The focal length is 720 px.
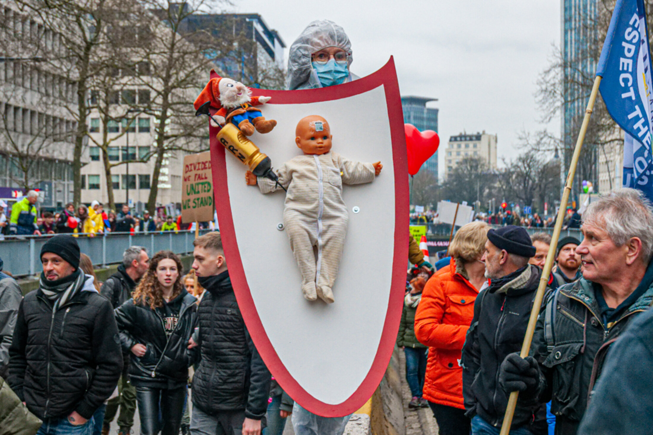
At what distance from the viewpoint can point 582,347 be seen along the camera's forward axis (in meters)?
2.80

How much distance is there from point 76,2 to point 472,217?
13400mm

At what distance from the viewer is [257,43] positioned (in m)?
30.5

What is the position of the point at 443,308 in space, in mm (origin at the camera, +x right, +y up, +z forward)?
(738, -574, 4523)

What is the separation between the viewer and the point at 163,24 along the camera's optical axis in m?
28.5

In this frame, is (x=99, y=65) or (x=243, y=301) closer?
(x=243, y=301)

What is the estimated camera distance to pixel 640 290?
8.89ft

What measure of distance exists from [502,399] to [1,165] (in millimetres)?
52595

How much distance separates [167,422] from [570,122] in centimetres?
3807

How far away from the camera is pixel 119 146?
230 feet

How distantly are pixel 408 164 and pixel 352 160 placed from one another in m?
0.77

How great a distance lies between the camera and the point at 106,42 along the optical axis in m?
24.6

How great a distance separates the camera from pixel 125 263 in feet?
21.2

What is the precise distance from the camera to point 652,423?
1254 mm

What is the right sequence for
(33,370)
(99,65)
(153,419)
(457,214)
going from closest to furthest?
(33,370) → (153,419) → (457,214) → (99,65)

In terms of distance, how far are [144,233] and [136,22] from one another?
846 centimetres

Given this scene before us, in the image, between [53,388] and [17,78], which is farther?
[17,78]

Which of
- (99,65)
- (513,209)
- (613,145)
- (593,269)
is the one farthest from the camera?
(513,209)

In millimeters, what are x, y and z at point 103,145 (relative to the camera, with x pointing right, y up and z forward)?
(-9362, 3015, 30062)

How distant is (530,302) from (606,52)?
1.33 meters

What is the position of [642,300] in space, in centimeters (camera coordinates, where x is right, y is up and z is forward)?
(117, -31, 265)

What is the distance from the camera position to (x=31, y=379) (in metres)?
4.22

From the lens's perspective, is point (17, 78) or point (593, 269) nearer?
point (593, 269)
